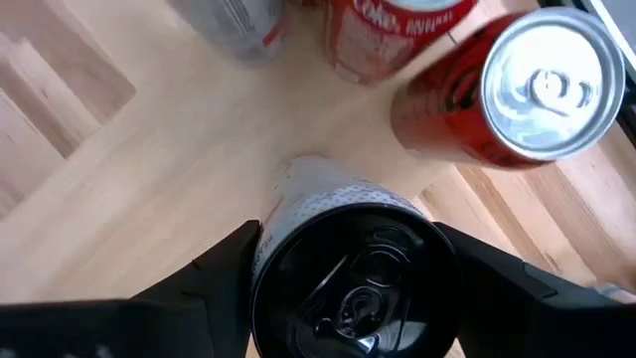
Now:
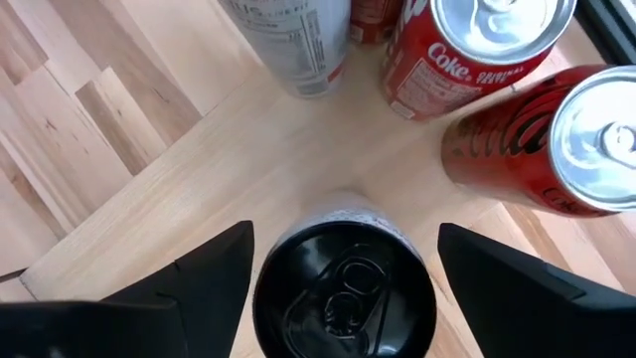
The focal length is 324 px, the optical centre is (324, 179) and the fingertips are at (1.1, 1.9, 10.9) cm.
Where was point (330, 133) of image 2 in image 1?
[276, 102]
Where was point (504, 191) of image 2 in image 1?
[448, 151]
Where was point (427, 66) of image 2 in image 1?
[355, 17]
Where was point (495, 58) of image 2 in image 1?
[421, 3]
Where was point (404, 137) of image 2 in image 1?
[354, 102]
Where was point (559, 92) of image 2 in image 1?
[488, 41]
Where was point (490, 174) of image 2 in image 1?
[434, 135]
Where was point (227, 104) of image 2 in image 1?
[163, 76]
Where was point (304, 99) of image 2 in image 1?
[245, 67]
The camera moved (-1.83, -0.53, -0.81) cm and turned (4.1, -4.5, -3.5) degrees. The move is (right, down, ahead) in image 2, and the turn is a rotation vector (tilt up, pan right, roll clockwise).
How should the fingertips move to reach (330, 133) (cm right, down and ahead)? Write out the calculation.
Same point in image 1: (276, 102)
Lens distortion: small
Corrected for the turn = (276, 102) rotated by (-4.1, 4.5, 3.5) degrees = (306, 125)
Parallax in x = 306 - 330 = -24 px
Pixels from centre = 306 - 324 = -18 px
Depth = (focal length * move right - pixels from centre * move ahead) / parallax = (324 * (-1.83) - (-18) * (-0.81)) / (-24) = (-592.92 - 14.58) / (-24) = -607.5 / (-24) = 25.3 cm
Right of the camera = (x - centre x) * depth / focal length = (330 - 324) * 25.3 / 324 = 0.5 cm
Down from the camera = (y - centre y) * depth / focal length = (133 - 179) * 25.3 / 324 = -3.6 cm
From the fingertips = (right, down, depth) - fingertips = (0.5, -3.6, 25.3) - (1.1, 1.9, 10.9) = (-0.6, -5.5, 14.4) cm
Between the fingers? no
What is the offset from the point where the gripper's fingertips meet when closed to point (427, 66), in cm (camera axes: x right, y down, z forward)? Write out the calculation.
Same point in image 1: (355, 17)
Lens distortion: small
Corrected for the turn = (355, 17) rotated by (-4.1, 4.5, 3.5) degrees = (388, 46)
Parallax in x = 388 - 427 = -39 px
Pixels from centre = 388 - 324 = 64 px
Depth = (focal length * move right - pixels from centre * move ahead) / parallax = (324 * (-1.83) - 64 * (-0.81)) / (-39) = (-592.92 - (-51.84)) / (-39) = -541.08 / (-39) = 13.9 cm
Right of the camera = (x - centre x) * depth / focal length = (427 - 324) * 13.9 / 324 = 4.4 cm
Down from the camera = (y - centre y) * depth / focal length = (66 - 179) * 13.9 / 324 = -4.8 cm
From the fingertips = (right, down, depth) - fingertips = (4.4, -4.8, 13.9) - (1.1, 1.9, 10.9) = (3.3, -6.7, 3.0) cm
Between the fingers? no
